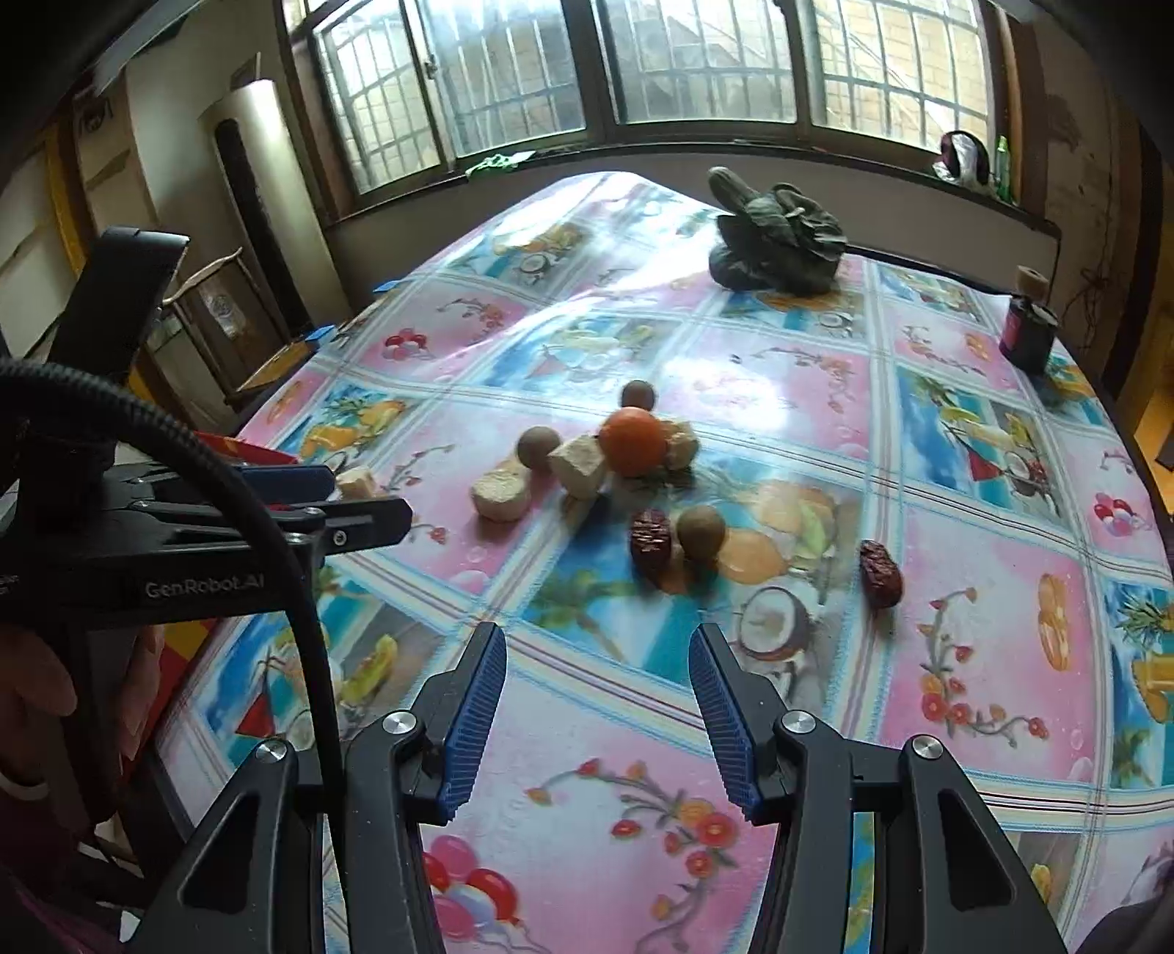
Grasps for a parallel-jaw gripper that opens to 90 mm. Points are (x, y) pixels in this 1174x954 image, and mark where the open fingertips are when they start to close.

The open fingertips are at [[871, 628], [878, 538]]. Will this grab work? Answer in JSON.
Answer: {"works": true}

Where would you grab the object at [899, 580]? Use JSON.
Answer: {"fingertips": [[837, 582], [910, 577]]}

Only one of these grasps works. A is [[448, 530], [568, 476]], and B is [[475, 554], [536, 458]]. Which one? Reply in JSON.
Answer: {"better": "B", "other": "blocked"}

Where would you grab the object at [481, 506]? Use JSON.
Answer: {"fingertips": [[481, 536], [527, 470]]}

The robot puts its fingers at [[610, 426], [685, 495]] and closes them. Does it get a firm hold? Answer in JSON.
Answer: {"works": true}

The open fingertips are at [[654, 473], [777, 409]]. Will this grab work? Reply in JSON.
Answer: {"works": false, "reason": "finger_hits_object"}

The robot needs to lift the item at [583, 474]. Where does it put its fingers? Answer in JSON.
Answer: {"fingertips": [[548, 494], [707, 445]]}

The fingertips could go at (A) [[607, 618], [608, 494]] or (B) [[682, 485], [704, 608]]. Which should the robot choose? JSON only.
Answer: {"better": "B", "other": "misses"}

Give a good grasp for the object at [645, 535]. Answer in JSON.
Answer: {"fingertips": [[674, 502], [681, 589]]}

